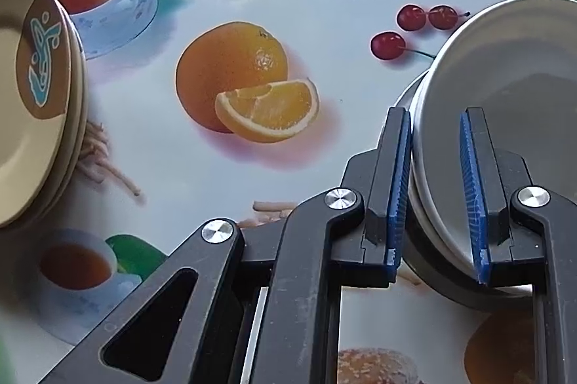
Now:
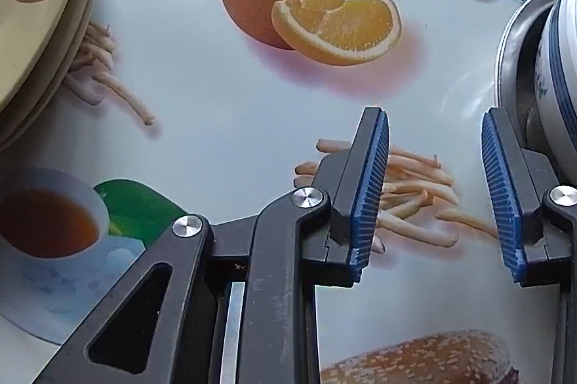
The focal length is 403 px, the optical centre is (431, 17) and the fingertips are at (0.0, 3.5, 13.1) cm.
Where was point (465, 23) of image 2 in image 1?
[378, 93]
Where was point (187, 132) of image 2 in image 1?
[165, 201]
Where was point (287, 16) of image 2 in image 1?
[227, 106]
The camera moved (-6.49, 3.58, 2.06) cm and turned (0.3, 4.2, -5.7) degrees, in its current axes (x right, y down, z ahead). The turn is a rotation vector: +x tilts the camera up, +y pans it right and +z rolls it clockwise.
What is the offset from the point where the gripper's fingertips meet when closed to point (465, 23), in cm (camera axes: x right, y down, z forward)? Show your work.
In image 1: (378, 93)
Lens distortion: small
Without the rotation = (378, 93) rotated by (-0.3, -4.2, 5.7) degrees = (340, 89)
Disparity in x = 340 - 465 = -125 px
Pixels from centre = 340 - 431 = -91 px
Depth = (focal length · move right - pixels from centre · move ahead) / disparity = (403 · (-6.49) - (-91) · 2.06) / (-125) = (-2615.47 - (-187.46)) / (-125) = -2428.01 / (-125) = 19.4 cm
Right of the camera = (x - centre x) · depth / focal length = (465 - 431) · 19.4 / 403 = 1.6 cm
Down from the camera = (y - centre y) · depth / focal length = (23 - 17) · 19.4 / 403 = 0.3 cm
Offset = (right, down, depth) - fingertips = (1.6, 0.3, 19.4) - (0.0, 3.5, 13.1) = (1.6, -3.2, 6.3) cm
If I closed now, would that point be between the fingertips? no
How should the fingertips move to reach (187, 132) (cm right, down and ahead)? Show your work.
In image 1: (165, 201)
Lens distortion: too large to triangulate
Depth by eye ≈ 12.0 cm
Right of the camera ≈ -8.7 cm
Down from the camera ≈ 4.1 cm
Offset = (right, down, depth) - fingertips = (-8.7, 4.1, 12.0) - (0.0, 3.5, 13.1) = (-8.7, 0.6, -1.1) cm
If I closed now, would that point be between the fingertips? no
